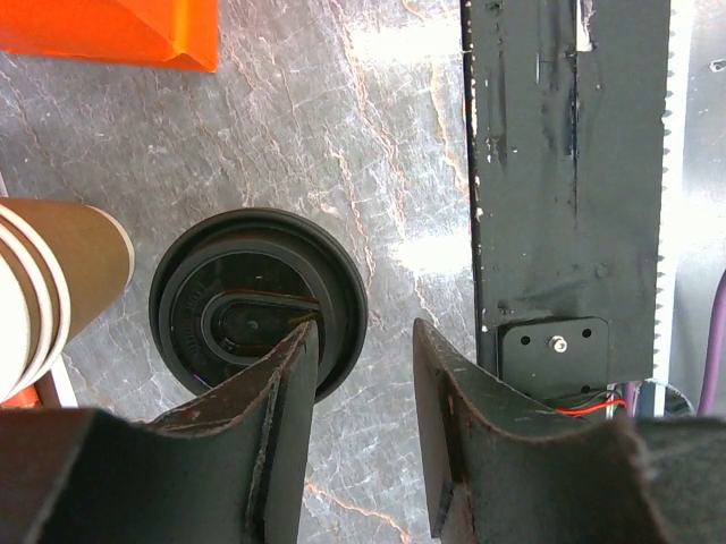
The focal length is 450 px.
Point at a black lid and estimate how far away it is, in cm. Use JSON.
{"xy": [253, 272], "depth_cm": 16.7}
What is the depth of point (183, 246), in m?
0.17
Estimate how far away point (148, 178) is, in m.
0.26
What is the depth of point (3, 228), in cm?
16.1
